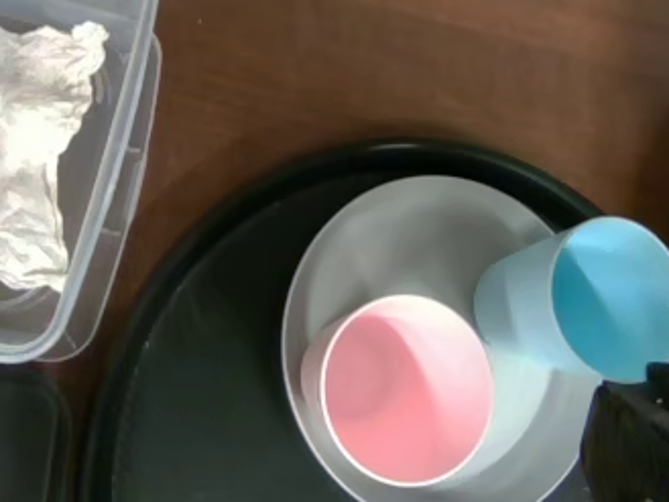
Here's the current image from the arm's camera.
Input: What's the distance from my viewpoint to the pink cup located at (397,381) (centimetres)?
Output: 29.0 cm
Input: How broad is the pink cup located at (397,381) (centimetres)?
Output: 7.5 cm
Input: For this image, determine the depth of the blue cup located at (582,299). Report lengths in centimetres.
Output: 36.0 cm
